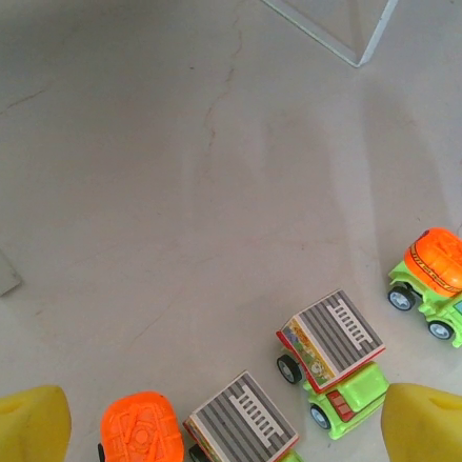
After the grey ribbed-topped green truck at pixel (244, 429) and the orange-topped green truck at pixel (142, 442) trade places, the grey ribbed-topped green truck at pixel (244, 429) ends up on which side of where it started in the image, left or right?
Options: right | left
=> left
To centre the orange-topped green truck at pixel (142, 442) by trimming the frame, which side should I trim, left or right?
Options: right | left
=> right
